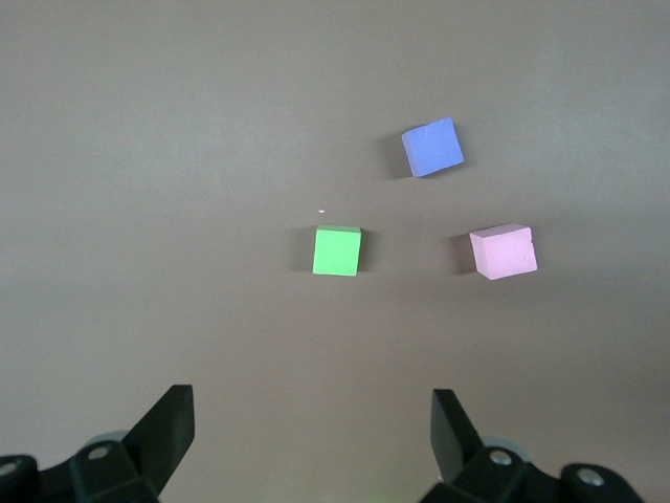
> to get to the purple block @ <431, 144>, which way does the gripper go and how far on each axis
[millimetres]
Right 129 mm; up 173 mm; forward 370 mm.
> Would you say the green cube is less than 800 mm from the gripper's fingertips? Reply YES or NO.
YES.
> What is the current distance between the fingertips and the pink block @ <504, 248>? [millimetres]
441 mm.
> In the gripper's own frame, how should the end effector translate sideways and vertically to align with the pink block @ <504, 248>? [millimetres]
Right 228 mm; up 39 mm.
